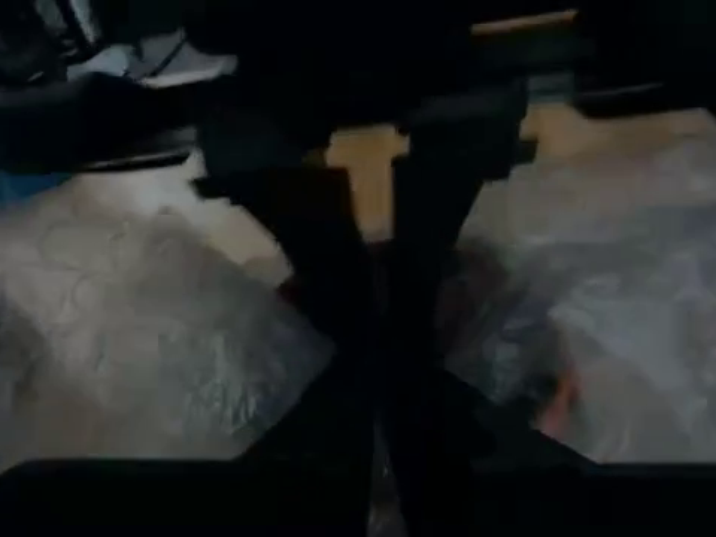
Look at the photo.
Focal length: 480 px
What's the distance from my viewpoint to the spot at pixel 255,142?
12.5 centimetres
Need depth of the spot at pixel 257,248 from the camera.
33.5 centimetres
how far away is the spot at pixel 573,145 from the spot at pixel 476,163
28.4 centimetres
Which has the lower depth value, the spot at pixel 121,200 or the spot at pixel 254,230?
The spot at pixel 254,230
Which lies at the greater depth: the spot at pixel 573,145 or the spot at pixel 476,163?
The spot at pixel 573,145
